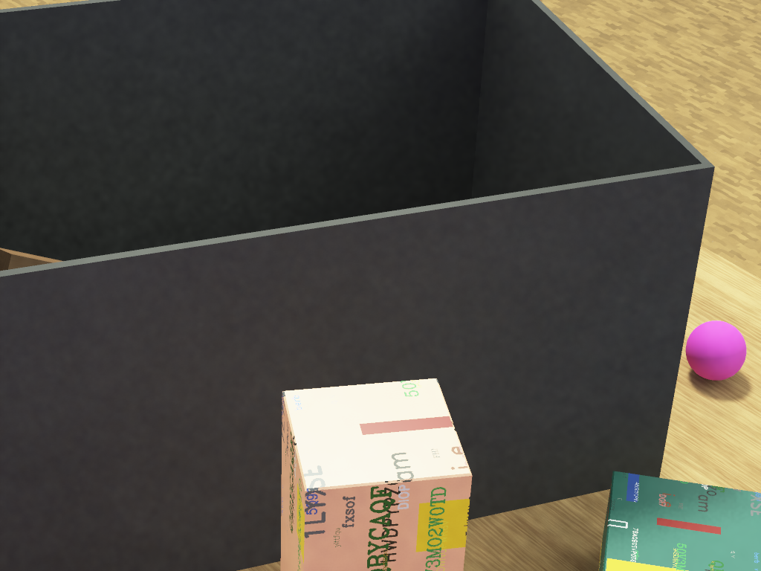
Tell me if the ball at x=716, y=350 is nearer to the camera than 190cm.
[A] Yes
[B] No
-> A
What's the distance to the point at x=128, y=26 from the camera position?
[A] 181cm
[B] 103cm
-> B
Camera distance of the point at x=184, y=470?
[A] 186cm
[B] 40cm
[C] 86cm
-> C
